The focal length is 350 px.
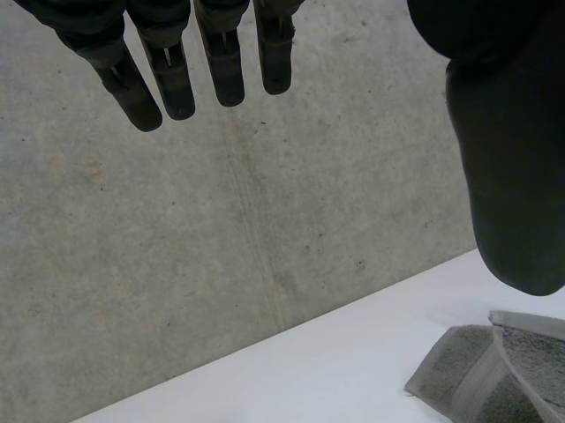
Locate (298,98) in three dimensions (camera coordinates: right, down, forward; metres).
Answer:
(0.033, -0.245, 0.728)

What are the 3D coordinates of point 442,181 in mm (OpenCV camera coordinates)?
(395, -81, 857)

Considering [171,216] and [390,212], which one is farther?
[390,212]

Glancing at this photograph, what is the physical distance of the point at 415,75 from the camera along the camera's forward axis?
0.824 m

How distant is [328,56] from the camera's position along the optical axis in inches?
29.44

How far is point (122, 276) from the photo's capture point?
0.623 meters

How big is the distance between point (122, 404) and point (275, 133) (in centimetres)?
58.1

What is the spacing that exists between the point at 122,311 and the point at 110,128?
0.331 m

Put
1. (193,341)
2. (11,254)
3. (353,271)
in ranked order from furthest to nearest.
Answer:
(353,271) → (193,341) → (11,254)

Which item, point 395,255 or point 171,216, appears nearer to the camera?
point 171,216

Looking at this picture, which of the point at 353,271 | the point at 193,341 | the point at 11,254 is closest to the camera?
the point at 11,254

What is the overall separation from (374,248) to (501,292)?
260 millimetres

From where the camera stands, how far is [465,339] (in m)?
0.429

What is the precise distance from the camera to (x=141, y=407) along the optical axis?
0.583 m

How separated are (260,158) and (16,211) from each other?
1.419 feet

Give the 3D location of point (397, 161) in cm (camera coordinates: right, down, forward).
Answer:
(26.8, -12.4, 81.2)

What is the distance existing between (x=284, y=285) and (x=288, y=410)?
280 millimetres

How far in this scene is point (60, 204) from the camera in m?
0.588

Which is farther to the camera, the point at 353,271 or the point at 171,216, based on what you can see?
the point at 353,271

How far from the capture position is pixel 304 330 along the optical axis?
70.0 cm

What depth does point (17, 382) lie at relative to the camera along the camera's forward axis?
575 millimetres

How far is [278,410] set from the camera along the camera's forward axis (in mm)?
480

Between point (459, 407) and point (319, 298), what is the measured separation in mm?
398
